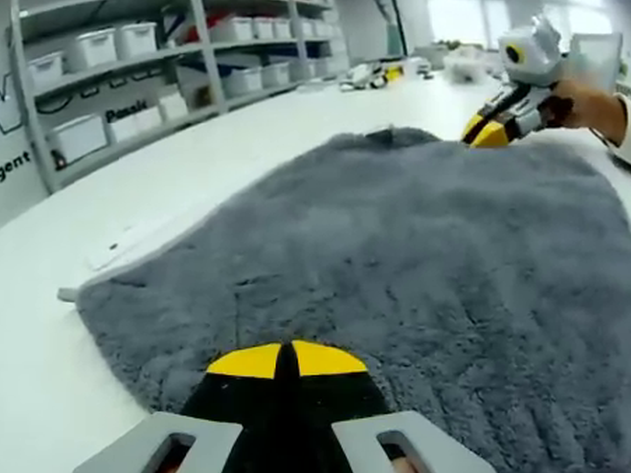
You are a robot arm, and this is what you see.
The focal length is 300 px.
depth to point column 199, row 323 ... 146 millimetres
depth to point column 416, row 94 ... 725 millimetres
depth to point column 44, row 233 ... 324 millimetres
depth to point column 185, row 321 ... 153 millimetres
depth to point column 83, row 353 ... 133 millimetres
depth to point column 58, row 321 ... 158 millimetres
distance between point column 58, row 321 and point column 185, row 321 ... 124 millimetres
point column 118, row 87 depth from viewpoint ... 1823 millimetres
